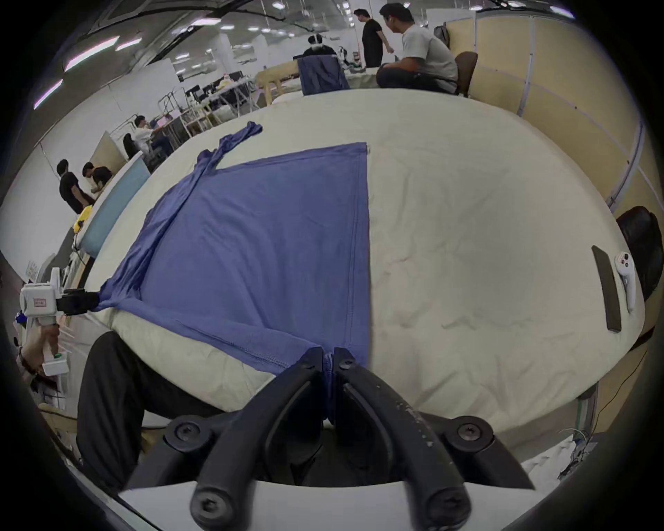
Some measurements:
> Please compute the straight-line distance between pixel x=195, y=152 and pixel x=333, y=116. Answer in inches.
23.7 inches
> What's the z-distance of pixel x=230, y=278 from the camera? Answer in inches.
8.7 inches
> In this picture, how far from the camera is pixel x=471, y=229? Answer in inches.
7.8 inches
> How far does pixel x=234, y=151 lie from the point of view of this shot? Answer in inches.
18.1 inches
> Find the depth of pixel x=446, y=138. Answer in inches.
12.6 inches
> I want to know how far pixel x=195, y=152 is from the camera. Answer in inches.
24.0 inches
